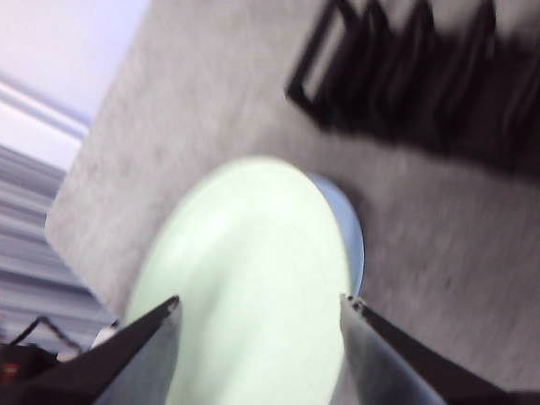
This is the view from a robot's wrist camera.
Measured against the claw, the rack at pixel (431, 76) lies right.
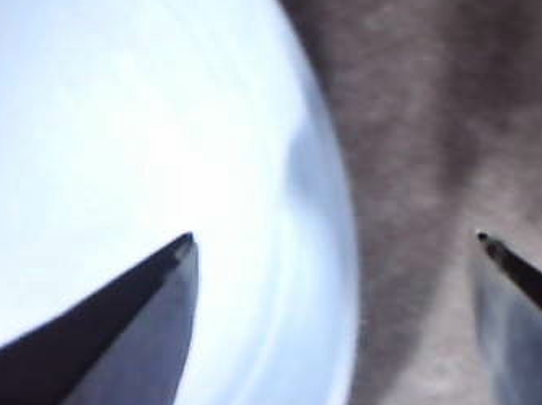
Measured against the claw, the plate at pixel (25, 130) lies left.
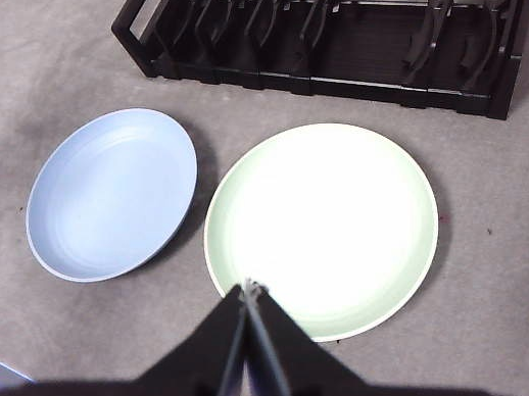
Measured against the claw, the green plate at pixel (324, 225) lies right.
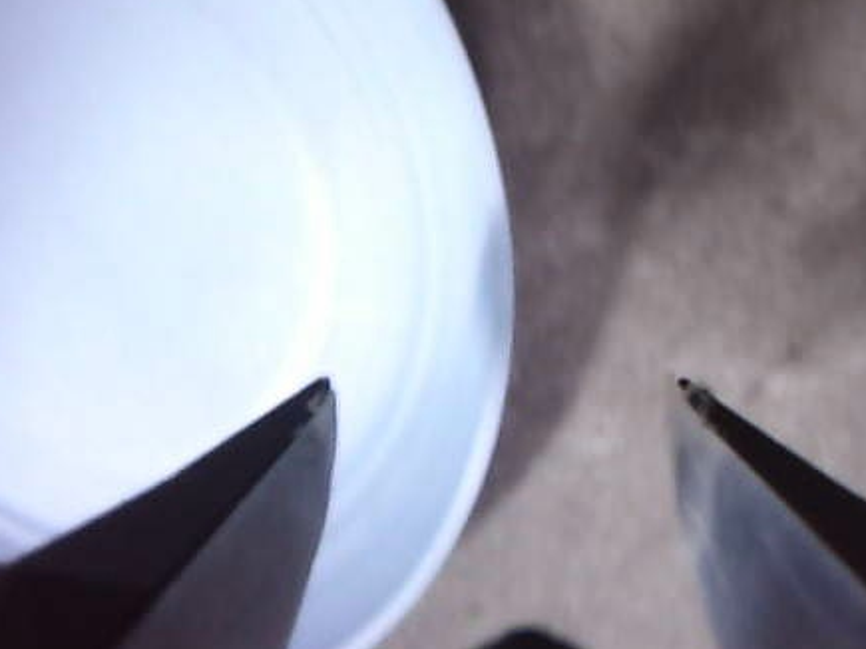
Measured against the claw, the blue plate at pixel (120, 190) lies left.
